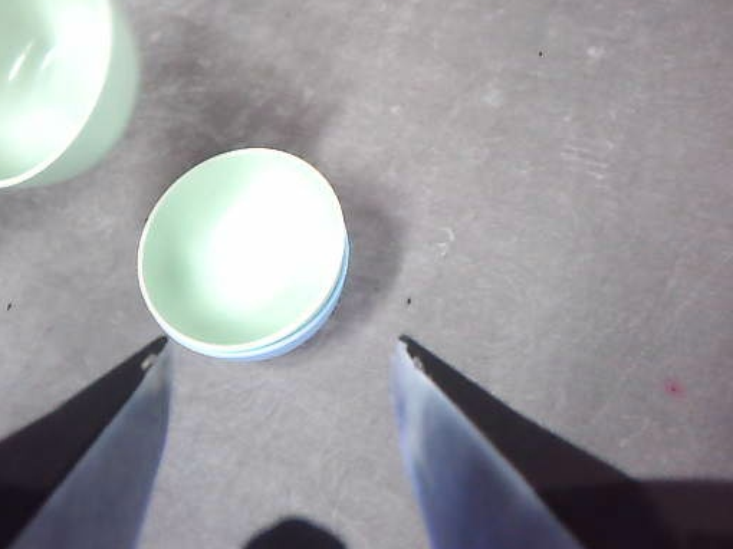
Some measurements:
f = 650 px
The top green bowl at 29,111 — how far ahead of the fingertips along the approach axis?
about 13.3 in

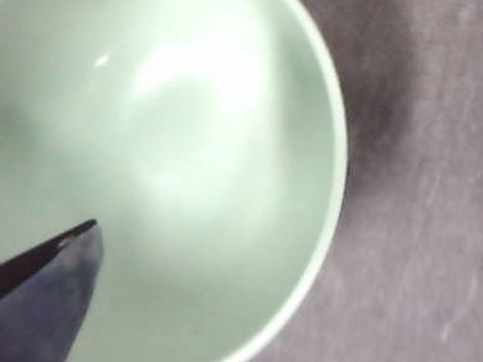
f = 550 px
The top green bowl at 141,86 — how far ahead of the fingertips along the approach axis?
about 3.9 in

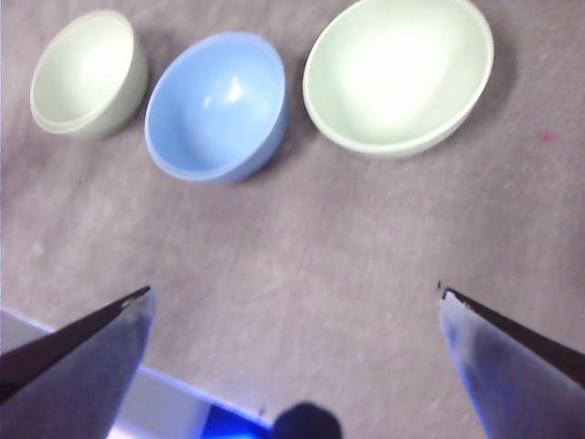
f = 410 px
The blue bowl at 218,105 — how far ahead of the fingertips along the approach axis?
about 12.6 in

